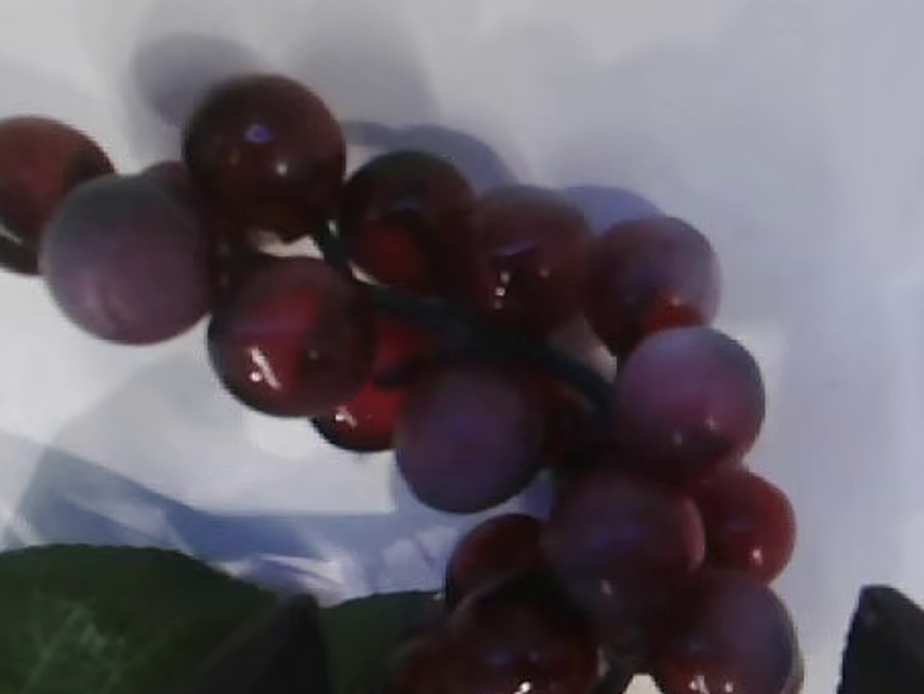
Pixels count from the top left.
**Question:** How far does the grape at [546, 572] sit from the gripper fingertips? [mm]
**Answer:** 9 millimeters

